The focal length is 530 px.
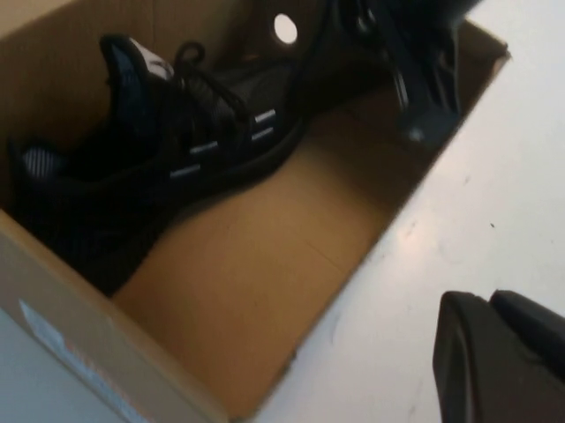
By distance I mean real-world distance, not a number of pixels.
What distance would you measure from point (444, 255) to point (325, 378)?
0.148 meters

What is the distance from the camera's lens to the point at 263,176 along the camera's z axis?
0.420 m

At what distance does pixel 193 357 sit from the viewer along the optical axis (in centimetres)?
33.3

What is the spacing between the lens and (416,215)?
446 mm

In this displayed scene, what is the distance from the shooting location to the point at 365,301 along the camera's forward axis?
0.391 meters

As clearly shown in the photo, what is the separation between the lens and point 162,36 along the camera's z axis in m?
0.372

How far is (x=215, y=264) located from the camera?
371 mm

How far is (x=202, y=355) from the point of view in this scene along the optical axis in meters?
0.334

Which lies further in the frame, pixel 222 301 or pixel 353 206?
pixel 353 206

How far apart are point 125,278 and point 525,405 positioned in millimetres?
309

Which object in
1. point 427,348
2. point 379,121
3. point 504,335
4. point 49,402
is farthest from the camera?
point 379,121

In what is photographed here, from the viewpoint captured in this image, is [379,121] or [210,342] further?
[379,121]

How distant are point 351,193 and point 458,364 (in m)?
0.337

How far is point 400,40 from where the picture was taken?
23.4 cm

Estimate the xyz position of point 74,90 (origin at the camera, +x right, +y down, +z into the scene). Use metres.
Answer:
(-0.129, -0.084, 0.339)

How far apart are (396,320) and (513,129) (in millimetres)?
262

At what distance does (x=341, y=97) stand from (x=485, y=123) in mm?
281

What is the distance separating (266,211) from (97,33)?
0.541ft

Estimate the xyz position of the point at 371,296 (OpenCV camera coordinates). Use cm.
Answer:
(6.8, 5.4, 39.5)

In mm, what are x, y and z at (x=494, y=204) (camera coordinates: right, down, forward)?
(188, -16, 471)

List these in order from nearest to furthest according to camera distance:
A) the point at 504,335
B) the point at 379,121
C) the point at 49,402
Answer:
the point at 504,335 → the point at 49,402 → the point at 379,121

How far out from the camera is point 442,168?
483 mm

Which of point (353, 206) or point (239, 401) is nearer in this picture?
point (239, 401)
